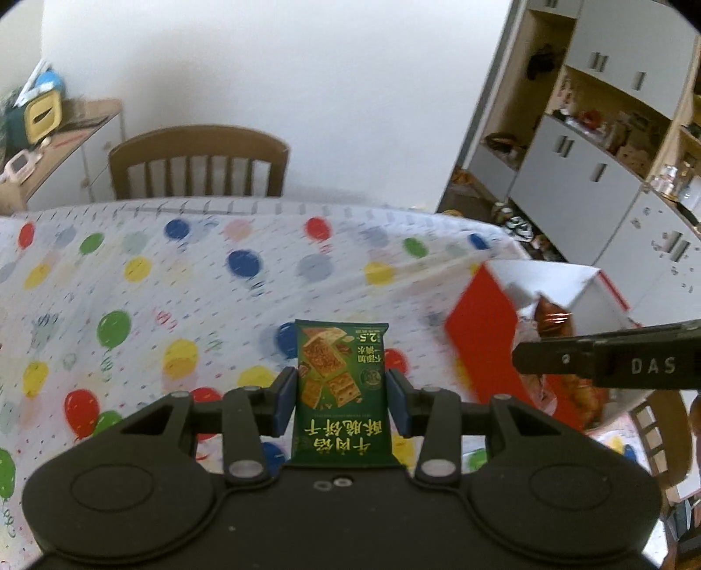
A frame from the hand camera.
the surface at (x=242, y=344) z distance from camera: 31.3 centimetres.
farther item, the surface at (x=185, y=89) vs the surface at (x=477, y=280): The surface at (x=185, y=89).
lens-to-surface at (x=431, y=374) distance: 33.3 centimetres.
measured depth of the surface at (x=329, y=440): 12.8 centimetres.
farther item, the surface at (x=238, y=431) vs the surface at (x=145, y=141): The surface at (x=145, y=141).
